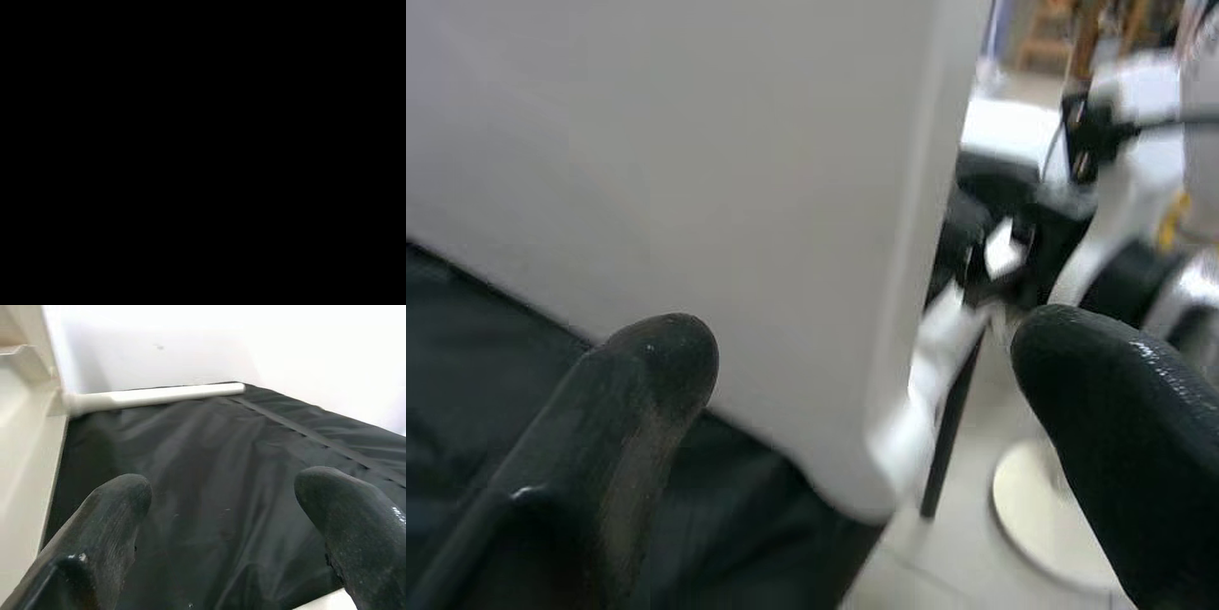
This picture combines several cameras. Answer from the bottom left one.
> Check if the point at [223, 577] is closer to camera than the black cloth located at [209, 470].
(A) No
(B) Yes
(B)
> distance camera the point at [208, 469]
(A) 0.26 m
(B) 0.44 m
(A)
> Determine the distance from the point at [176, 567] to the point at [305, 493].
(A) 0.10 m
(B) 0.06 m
(A)
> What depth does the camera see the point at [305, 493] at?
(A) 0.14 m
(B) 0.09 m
(B)
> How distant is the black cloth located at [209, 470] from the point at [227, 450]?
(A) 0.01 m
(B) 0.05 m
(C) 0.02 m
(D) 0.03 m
(B)
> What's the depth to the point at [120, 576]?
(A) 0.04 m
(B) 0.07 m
(B)
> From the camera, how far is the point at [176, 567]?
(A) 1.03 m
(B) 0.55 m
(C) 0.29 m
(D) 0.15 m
(D)
